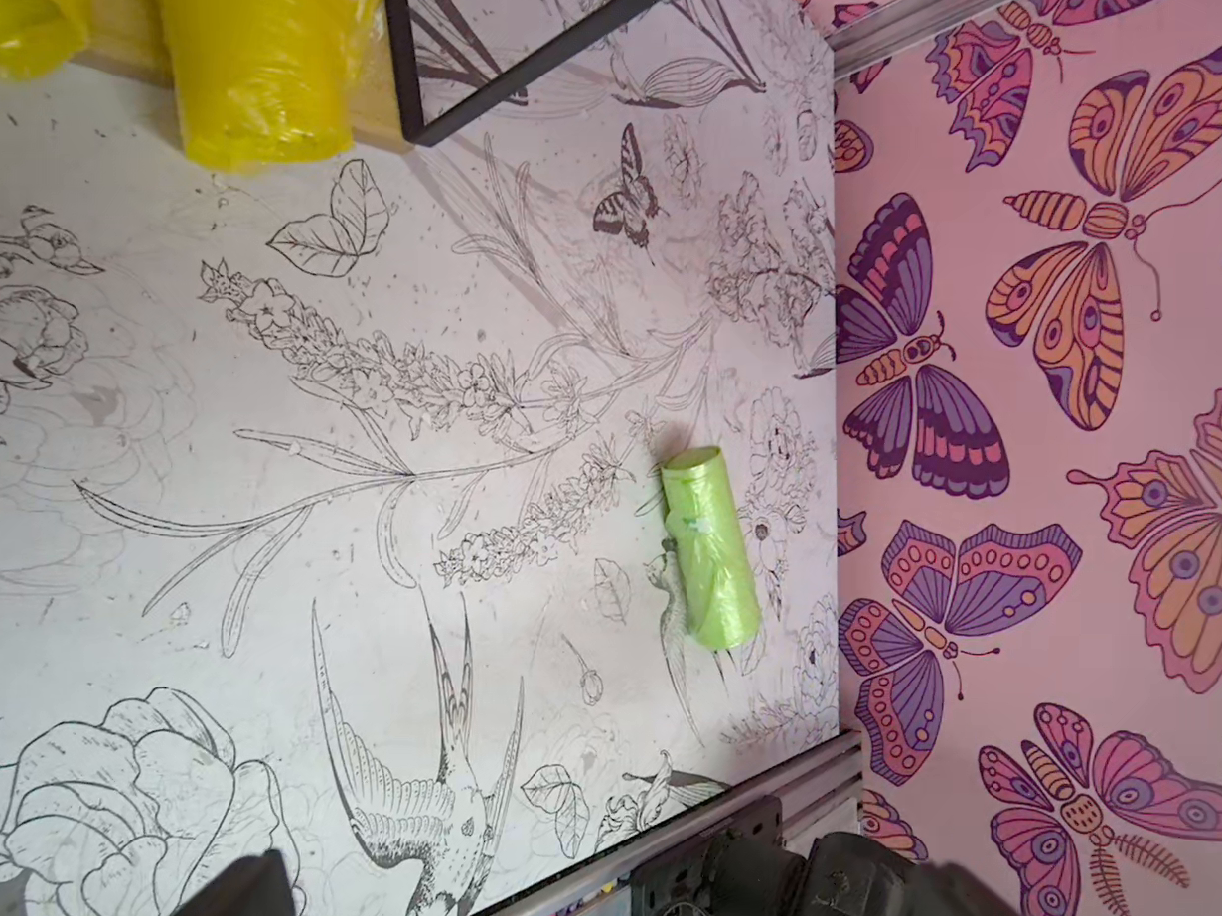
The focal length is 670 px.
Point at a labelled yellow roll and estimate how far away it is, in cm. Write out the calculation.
Position in the image: (704, 521)
Edge pixels: (688, 451), (730, 648)
Span in pixels = sqrt((730 - 688)^2 + (648 - 451)^2) = 201 px
True span ≈ 14.0 cm
Distance = focal length * true span / span in pixels = 670 * 14.0 / 201 = 46.7 cm
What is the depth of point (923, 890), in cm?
10.3
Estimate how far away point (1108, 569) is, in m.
0.62
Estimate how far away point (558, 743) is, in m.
0.40
